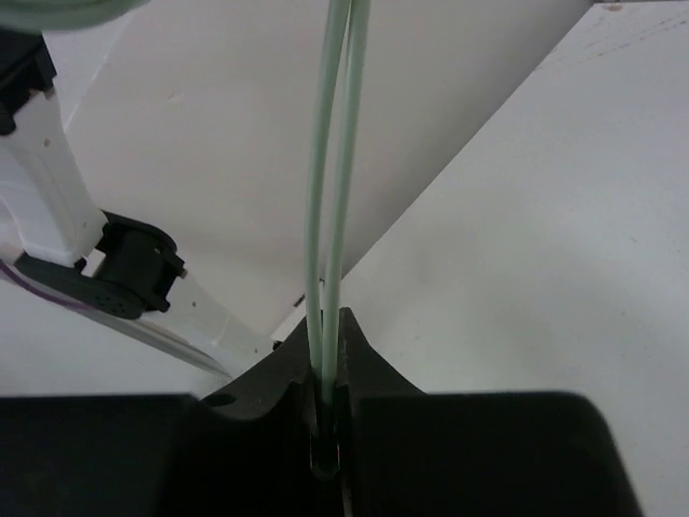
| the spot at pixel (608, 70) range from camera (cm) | 57 |
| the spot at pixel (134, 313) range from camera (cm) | 46 |
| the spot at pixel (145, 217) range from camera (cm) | 81 |
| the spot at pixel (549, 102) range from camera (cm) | 64 |
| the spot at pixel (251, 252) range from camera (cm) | 89 |
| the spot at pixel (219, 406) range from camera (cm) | 7 |
